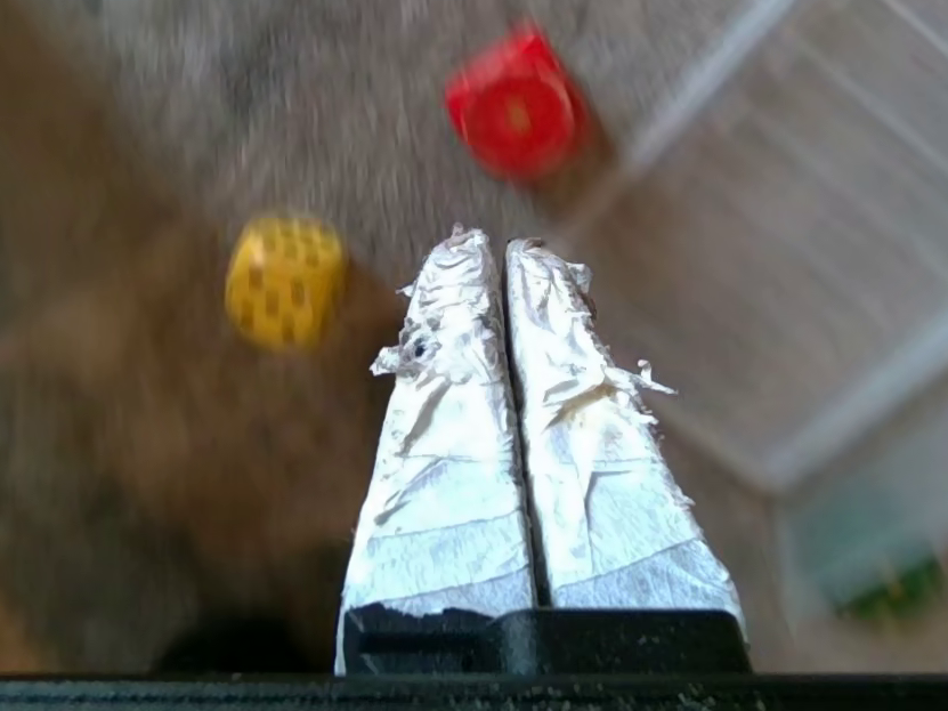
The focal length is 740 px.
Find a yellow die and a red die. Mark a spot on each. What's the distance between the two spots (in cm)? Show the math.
Yellow die: pixel (285, 279), depth ≈ 35.8 cm
Red die: pixel (515, 105), depth ≈ 30.5 cm
Offset in the image plane ≈ 12.7 cm
Depth offset = 35.8 − 30.5 = 5.3 cm
Total distance = √(offset in the image plane² + depth offset²) = √(12.7² + 5.3²) = 13.8 cm
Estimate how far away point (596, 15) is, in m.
0.330
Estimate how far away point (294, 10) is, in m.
0.353
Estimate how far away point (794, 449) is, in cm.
39.2
